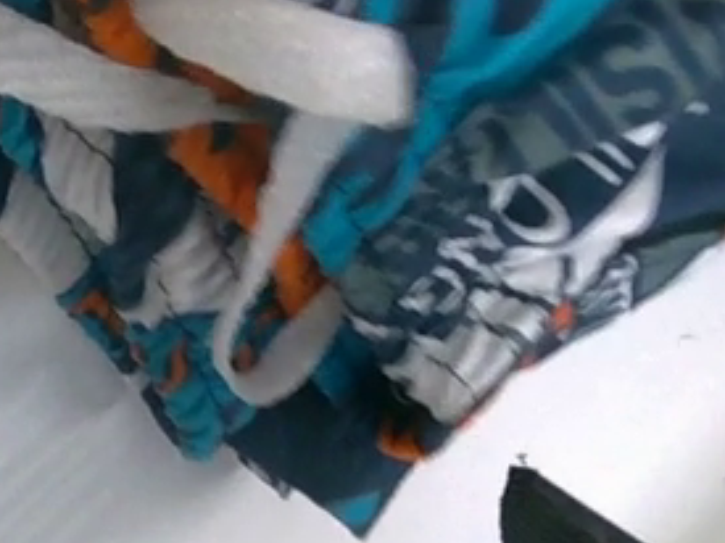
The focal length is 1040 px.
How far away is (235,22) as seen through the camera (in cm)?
9.1

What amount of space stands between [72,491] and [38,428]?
1.5 cm

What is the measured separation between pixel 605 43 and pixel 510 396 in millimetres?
155

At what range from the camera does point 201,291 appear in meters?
0.127

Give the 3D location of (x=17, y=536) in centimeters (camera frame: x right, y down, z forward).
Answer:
(-6.0, 4.5, 17.0)

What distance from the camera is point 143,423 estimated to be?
179 mm

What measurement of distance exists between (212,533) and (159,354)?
0.240 feet

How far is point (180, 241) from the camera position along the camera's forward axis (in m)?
0.123

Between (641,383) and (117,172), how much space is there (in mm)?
200

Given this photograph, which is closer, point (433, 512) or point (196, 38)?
point (196, 38)

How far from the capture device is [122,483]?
0.181m

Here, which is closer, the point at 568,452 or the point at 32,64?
the point at 32,64

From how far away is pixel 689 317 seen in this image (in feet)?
0.949

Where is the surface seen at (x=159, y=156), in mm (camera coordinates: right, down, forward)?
(-23, -13, 118)

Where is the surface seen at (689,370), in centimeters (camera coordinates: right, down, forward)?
(9.1, 2.8, 29.9)

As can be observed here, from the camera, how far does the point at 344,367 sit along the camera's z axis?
14.6 centimetres

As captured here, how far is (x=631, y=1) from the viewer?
0.101m

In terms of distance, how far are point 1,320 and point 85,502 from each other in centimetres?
4.0

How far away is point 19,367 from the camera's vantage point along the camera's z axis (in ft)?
0.525

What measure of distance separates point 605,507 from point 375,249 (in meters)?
0.205

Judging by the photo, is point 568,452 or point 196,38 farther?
point 568,452
